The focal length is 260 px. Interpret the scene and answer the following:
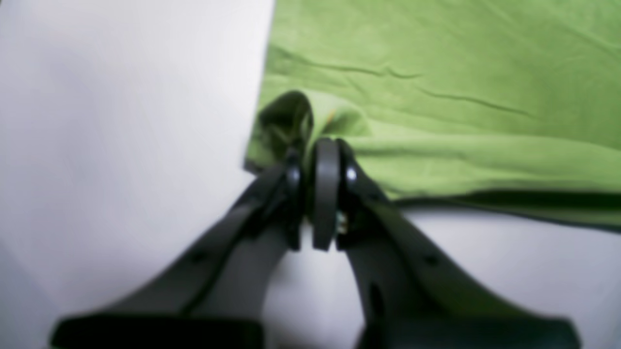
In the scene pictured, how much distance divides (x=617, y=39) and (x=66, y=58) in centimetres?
41.3

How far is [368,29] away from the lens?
192mm

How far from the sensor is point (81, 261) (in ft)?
0.619

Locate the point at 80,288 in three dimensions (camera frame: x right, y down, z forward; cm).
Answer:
(-17.1, 8.1, 18.9)

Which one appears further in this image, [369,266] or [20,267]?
[20,267]

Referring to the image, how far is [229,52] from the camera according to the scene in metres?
0.188

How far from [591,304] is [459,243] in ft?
0.421

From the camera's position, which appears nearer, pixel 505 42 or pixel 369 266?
pixel 369 266

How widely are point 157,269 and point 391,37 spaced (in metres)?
0.242

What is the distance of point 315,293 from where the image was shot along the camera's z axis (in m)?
0.201

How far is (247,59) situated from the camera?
189mm

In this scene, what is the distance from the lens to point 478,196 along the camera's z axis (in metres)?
0.198

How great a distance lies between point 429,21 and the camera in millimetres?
194

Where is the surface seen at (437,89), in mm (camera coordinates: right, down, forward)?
(92, -66, 198)

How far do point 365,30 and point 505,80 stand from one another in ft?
0.377

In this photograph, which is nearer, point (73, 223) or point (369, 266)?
point (369, 266)

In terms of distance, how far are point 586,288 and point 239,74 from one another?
0.324m

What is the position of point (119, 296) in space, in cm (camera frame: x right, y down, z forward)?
(-14.4, 8.8, 19.2)

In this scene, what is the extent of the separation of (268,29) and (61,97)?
0.153m

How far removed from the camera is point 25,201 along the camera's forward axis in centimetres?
18.4

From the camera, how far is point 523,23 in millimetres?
197
